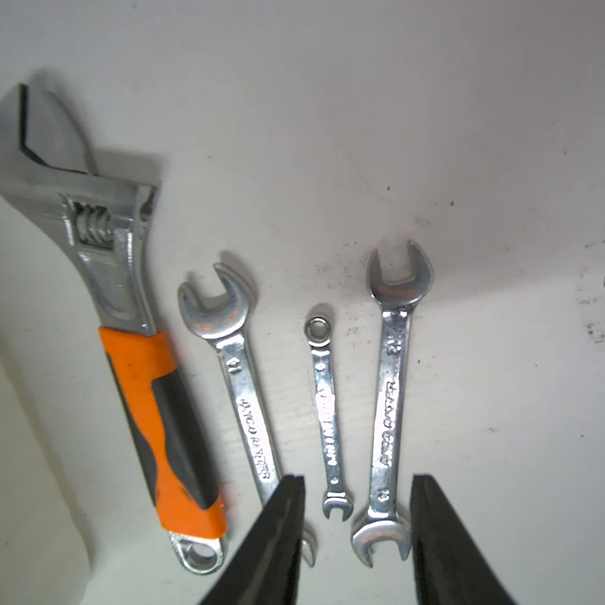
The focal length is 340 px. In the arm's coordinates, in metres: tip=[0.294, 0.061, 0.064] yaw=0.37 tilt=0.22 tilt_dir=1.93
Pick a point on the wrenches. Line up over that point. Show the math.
Wrenches: pixel (390, 387)
Spot straight below the gripper: (351, 390)
Offset right in the image ≈ 0.017 m
Offset up in the image ≈ 0.002 m
Image right, in the arm's axes = (cos(yaw), sin(yaw)) = (cos(0.37), sin(0.37)) = (0.932, 0.362)
Image up, in the arm's axes = (-sin(yaw), cos(yaw)) = (-0.362, 0.932)
Move = offset right × image right + offset up × image up = 0.017 × (0.932, 0.362) + 0.002 × (-0.362, 0.932) = (0.015, 0.008) m
New position = tip + move = (0.294, 0.061) + (0.015, 0.008) = (0.309, 0.069) m
Length of the move = √(0.015² + 0.008²) = 0.017 m
Already lined up (within 0.02 m)? 0.017 < 0.02, so yes
